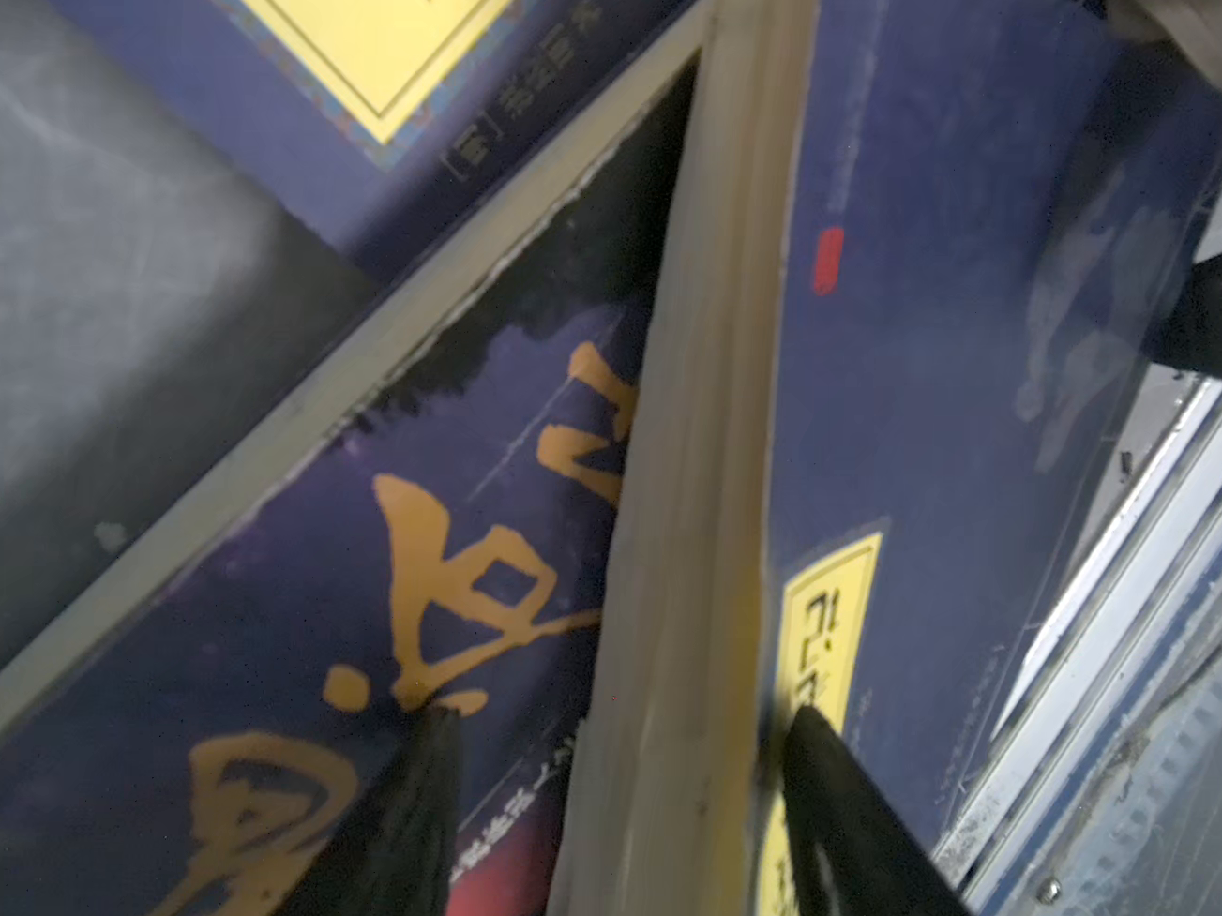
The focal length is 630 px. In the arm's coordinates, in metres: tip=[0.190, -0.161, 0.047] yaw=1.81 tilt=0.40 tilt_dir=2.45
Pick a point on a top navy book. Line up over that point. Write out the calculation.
Top navy book: pixel (690, 499)
Spot straight below the gripper: (622, 749)
Offset right in the image: about 0.008 m
Offset up in the image: about 0.039 m
Image right, in the arm's axes = (cos(yaw), sin(yaw)) = (cos(1.81), sin(1.81)) = (-0.237, 0.972)
Image up, in the arm's axes = (-sin(yaw), cos(yaw)) = (-0.972, -0.237)
Move = offset right * image right + offset up * image up = 0.008 * (-0.237, 0.972) + 0.039 * (-0.972, -0.237) = (-0.040, -0.001) m
Target = tip + move = (0.190, -0.161) + (-0.040, -0.001) = (0.150, -0.162) m
Distance to move = sqrt((-0.040)^2 + (-0.001)^2) = 0.040 m
Lined up before moving (within 0.02 m)? 0.040 >= 0.02, so no
